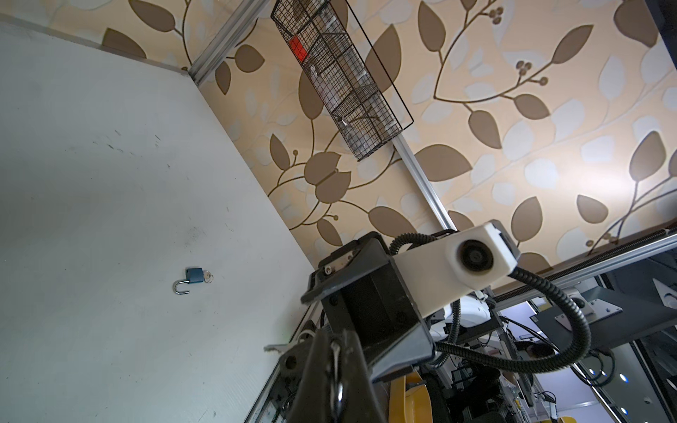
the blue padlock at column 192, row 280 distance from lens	41.0 cm
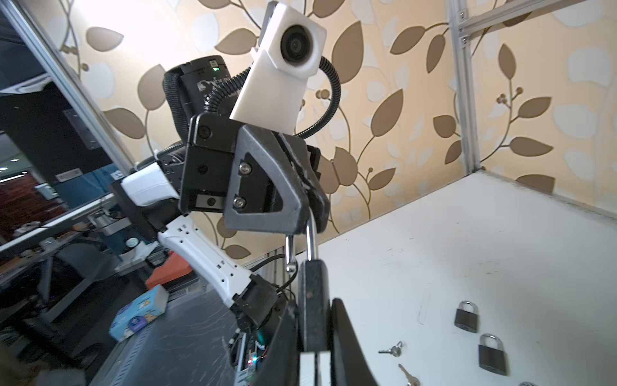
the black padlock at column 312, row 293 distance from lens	8.0 cm
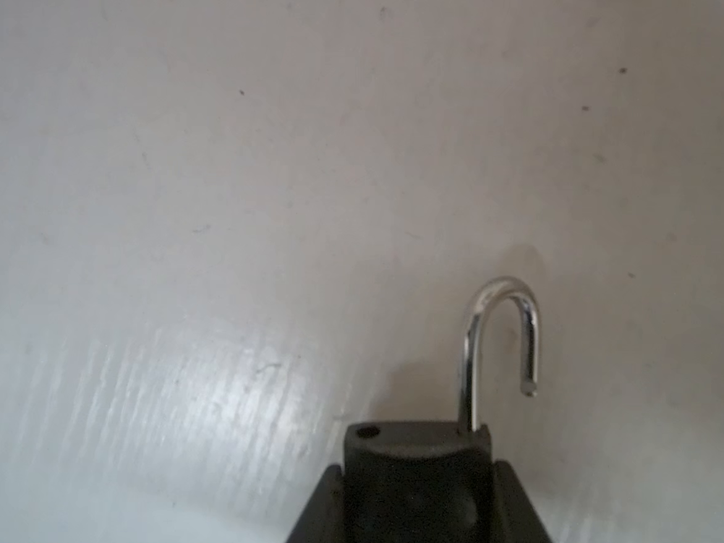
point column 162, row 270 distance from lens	11.3 cm
